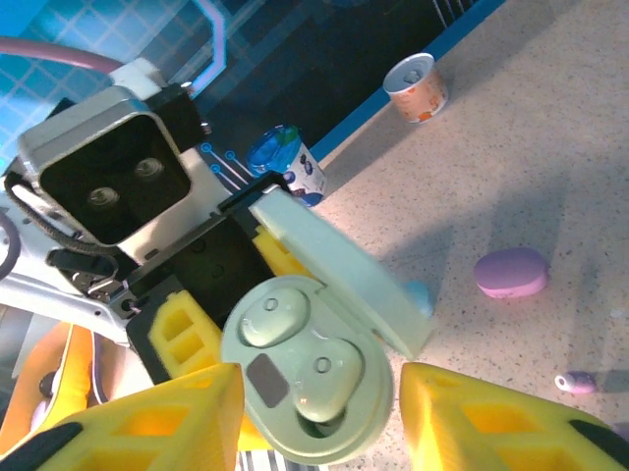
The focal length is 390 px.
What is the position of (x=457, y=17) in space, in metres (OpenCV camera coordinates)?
(0.246, -0.387, 0.662)

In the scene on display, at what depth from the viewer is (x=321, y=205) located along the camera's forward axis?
591 millimetres

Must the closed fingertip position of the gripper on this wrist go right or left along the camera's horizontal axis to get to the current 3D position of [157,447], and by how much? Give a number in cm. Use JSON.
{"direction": "left", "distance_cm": 2.5}

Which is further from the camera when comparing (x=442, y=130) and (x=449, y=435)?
(x=442, y=130)

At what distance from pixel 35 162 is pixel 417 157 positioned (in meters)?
0.477

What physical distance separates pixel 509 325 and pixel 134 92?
0.333 m

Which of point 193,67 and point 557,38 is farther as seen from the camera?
point 193,67

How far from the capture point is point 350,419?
0.303 feet

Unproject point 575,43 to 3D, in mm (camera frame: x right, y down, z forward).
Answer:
(316, -239, 464)

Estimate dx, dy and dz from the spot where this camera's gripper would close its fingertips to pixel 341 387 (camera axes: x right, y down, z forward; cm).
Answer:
(0.5, 0.2, 0.1)

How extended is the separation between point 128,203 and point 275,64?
55.7 cm

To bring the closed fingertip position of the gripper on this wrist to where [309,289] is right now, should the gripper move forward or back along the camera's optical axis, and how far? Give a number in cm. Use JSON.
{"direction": "forward", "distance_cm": 2.6}

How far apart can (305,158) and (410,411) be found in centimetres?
50.2

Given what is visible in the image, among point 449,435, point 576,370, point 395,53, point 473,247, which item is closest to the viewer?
point 449,435

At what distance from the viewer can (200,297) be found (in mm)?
168

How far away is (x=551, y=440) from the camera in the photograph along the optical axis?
5.8 centimetres

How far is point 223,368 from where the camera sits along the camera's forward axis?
0.085 m

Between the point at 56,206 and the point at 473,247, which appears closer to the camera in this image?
the point at 56,206

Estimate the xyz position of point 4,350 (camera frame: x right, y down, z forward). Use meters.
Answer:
(-0.798, 0.286, 0.975)

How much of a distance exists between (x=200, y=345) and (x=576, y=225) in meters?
0.355

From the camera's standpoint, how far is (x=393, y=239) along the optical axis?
1.538 feet

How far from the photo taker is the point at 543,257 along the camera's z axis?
32.6 centimetres

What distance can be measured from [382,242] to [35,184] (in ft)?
1.317

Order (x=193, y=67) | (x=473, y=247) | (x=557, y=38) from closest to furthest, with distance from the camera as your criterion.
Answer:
1. (x=473, y=247)
2. (x=557, y=38)
3. (x=193, y=67)

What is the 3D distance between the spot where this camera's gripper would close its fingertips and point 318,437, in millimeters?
14

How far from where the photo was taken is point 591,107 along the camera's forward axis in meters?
0.403

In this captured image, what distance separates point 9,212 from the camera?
28.4 cm
